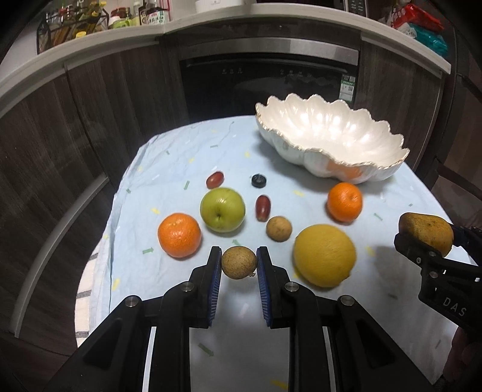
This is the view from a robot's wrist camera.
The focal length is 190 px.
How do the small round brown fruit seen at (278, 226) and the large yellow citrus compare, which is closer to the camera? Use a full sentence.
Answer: The small round brown fruit seen at (278, 226) and the large yellow citrus differ in depth, and the closer of them is the large yellow citrus.
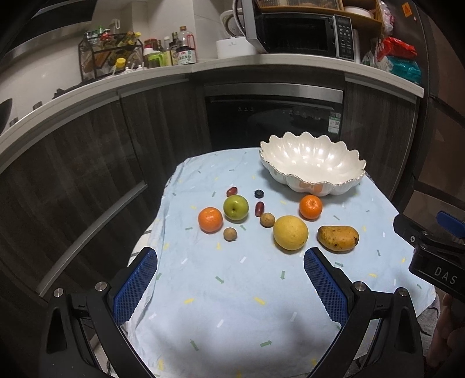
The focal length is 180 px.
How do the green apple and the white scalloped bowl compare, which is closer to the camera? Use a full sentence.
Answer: The green apple and the white scalloped bowl differ in depth, and the closer of them is the green apple.
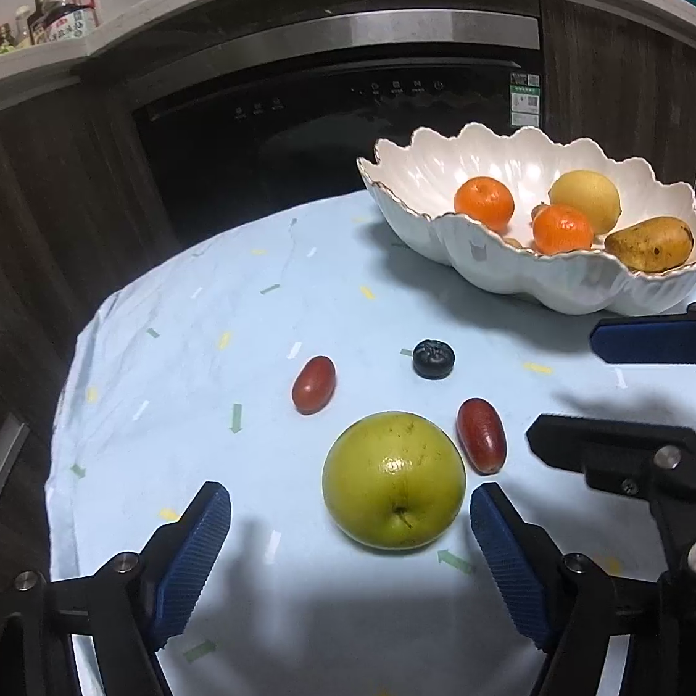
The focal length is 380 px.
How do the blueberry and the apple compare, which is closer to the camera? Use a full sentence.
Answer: The blueberry and the apple differ in depth, and the closer of them is the apple.
